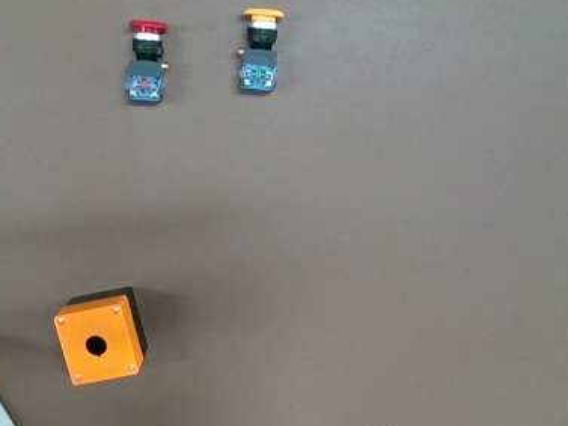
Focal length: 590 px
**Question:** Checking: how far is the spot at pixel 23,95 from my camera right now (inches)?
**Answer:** around 23.1 inches

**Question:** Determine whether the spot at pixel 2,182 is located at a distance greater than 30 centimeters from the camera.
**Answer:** yes

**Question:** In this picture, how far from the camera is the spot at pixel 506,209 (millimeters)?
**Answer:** around 640 millimeters

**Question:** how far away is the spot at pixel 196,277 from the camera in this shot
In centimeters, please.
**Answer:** around 63.2 centimeters

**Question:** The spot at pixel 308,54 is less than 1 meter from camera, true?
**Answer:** yes

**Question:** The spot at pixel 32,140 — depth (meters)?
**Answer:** around 0.596 meters

